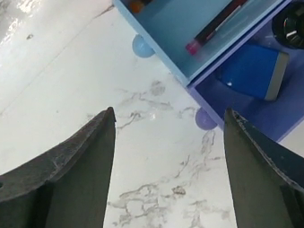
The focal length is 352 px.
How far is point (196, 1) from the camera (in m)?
0.301
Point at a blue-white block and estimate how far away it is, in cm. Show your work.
Pixel: (251, 70)
Edges: (243, 94), (260, 45)
Span in the image = √((260 − 243)² + (94 − 45)²) = 52 px
Actual span ≈ 4.3 cm
Distance = focal length × actual span ÷ span in the image = 352 × 4.3 ÷ 52 = 29.1 cm
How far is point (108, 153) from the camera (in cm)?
13.3
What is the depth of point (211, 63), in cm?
24.2
